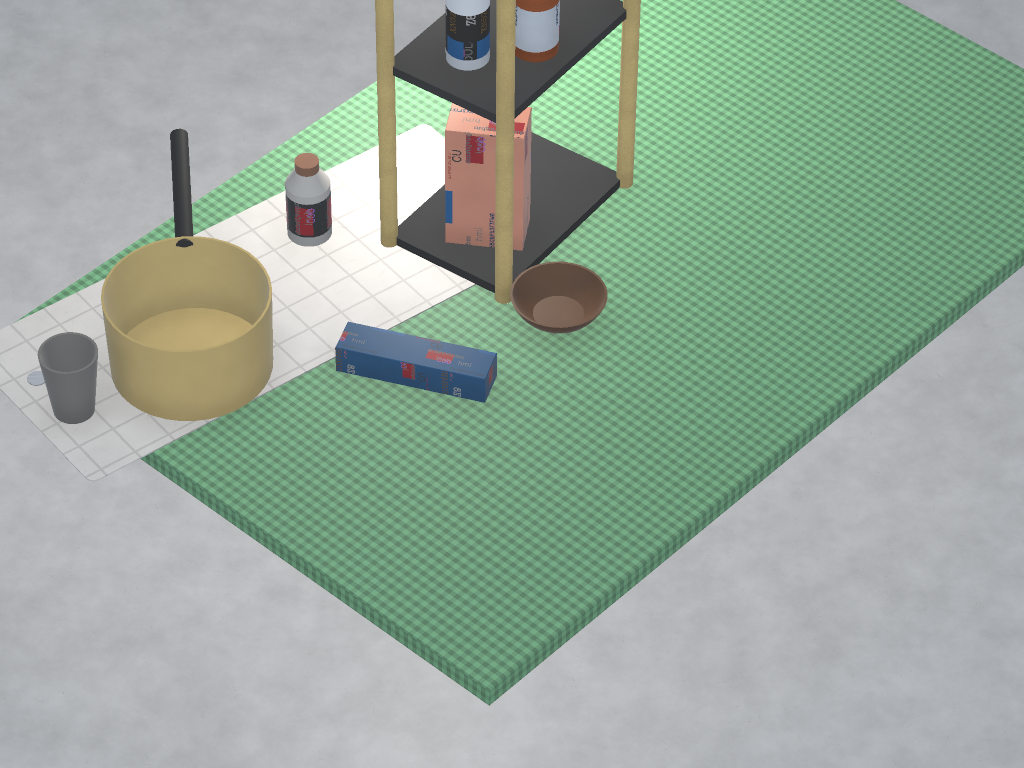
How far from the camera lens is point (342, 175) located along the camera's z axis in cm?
441.9

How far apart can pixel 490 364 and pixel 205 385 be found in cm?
33.7

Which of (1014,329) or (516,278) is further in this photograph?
(1014,329)

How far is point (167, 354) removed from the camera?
4.024m

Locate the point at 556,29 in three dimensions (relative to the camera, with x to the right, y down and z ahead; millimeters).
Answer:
(52, -418, 4120)

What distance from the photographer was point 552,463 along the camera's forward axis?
4.060 metres

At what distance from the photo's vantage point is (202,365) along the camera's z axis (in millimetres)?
4039

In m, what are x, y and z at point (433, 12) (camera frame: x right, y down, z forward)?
(-0.128, -0.607, 5.705)

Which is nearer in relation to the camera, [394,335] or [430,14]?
[394,335]

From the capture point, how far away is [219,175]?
5.409m

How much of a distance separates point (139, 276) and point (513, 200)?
463mm

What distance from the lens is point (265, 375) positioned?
162.75 inches

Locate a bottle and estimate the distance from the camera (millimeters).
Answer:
(308, 202), 4272 millimeters

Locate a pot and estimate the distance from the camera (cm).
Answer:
[188, 318], 422.2 cm

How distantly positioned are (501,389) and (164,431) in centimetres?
40.2

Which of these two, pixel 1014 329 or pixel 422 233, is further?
pixel 1014 329

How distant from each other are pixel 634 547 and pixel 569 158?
0.663 m

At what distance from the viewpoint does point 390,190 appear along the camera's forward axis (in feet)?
13.968

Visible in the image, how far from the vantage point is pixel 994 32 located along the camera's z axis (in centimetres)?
567.9
